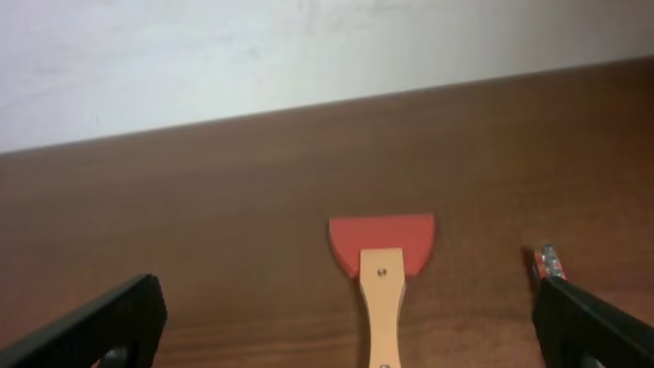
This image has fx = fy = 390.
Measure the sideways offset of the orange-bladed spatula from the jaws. right 3.0 centimetres
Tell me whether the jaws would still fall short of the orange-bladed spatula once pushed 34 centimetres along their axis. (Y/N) N
